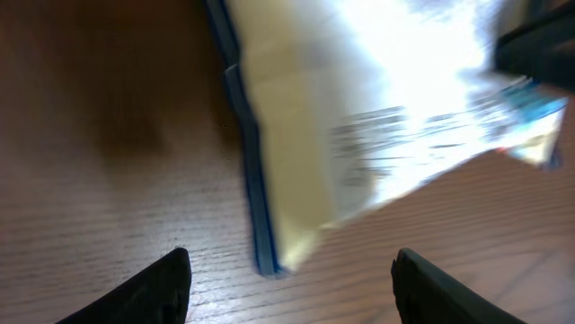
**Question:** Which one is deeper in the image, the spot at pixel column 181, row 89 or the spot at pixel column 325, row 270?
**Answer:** The spot at pixel column 325, row 270 is more distant.

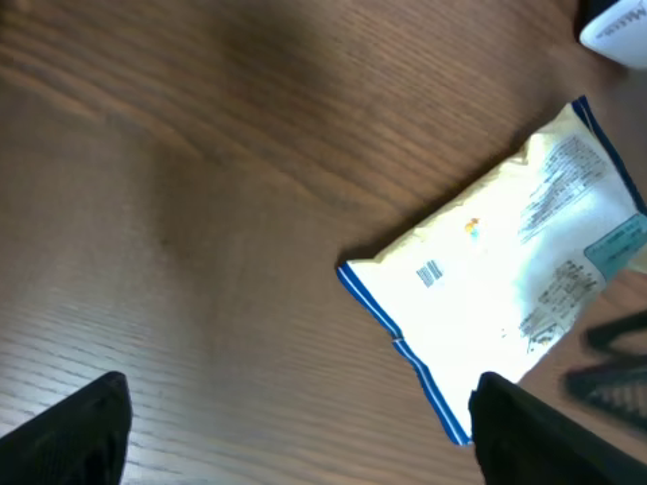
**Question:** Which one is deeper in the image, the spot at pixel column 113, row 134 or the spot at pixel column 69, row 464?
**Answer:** The spot at pixel column 113, row 134 is more distant.

